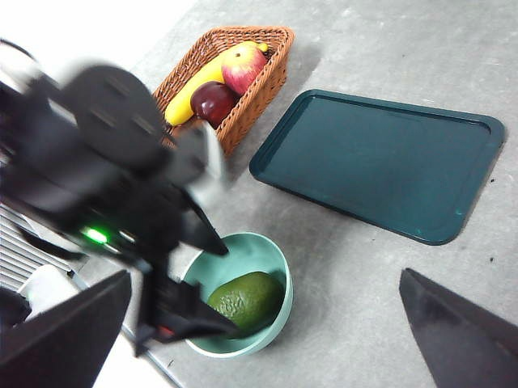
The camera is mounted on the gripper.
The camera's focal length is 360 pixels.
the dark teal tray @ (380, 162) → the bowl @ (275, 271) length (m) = 0.174
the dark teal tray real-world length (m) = 0.270
